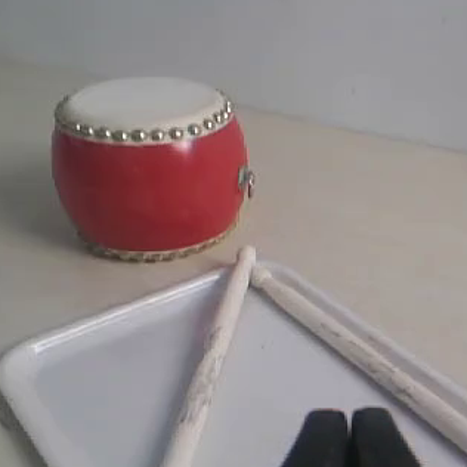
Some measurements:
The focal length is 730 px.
The drum — how wide is it in reality?
13.3 centimetres
Given the tray and the drum, return the one farther from the camera.
The drum
